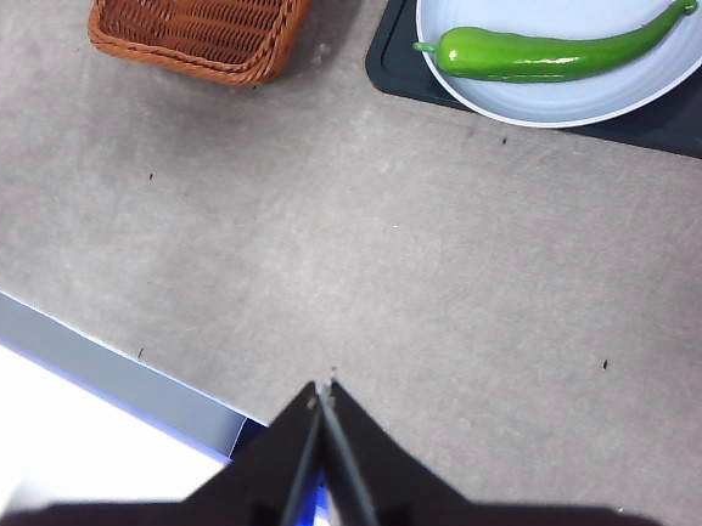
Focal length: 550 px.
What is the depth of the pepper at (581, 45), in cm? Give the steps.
Real size ~ 14.5 cm
Edges: (437, 63), (666, 35)
Size in the image = sqrt((666 - 437)**2 + (63 - 35)**2) = 231 px
Distance = focal length * real size / size in the image = 550 * 14.5 / 231 = 34.5 cm
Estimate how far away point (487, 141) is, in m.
0.394
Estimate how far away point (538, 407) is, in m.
0.349
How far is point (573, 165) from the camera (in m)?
0.371
